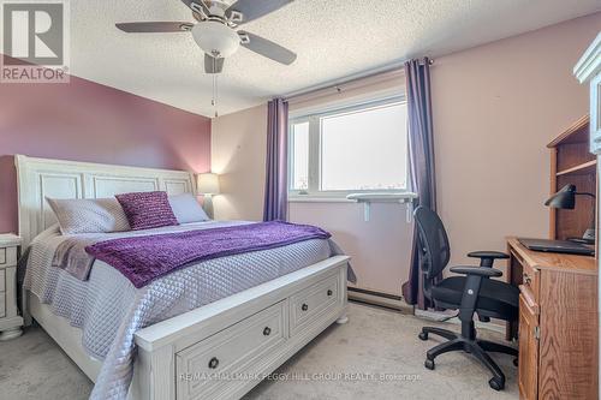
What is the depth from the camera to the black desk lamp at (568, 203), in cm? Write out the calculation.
Edge pixels: (545, 201), (594, 240)
Physical size across the view ≈ 33.4 cm
Size in the image = √((594 − 545)² + (240 − 201)²) = 63 px
Focal length ≈ 270 px
Depth = focal length × physical size / size in the image = 270 × 33.4 / 63 = 143.1 cm
